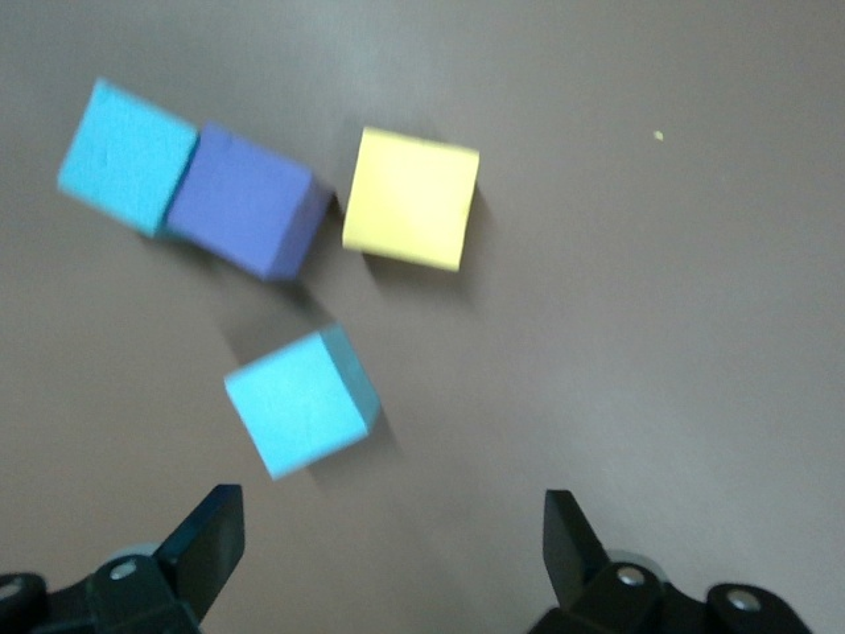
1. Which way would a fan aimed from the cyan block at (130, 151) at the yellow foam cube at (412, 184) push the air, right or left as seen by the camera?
right
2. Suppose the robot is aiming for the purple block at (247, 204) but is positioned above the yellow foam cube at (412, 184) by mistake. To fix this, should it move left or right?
left
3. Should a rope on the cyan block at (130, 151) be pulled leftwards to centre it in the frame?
no
